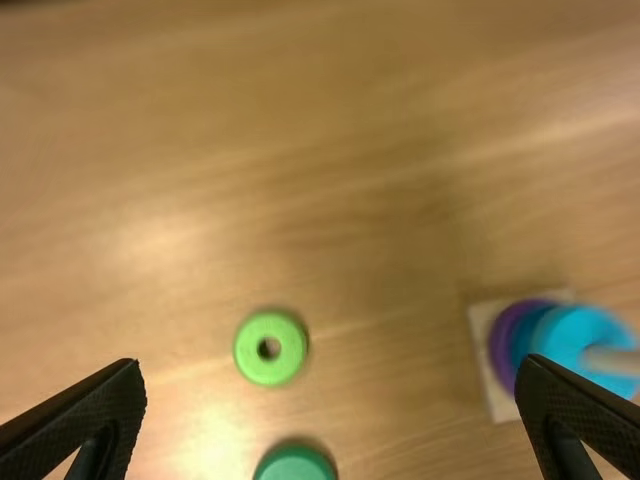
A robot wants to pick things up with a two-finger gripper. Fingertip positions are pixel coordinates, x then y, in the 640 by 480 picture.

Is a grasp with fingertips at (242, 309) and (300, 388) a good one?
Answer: Yes

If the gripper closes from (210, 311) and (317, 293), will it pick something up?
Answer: No

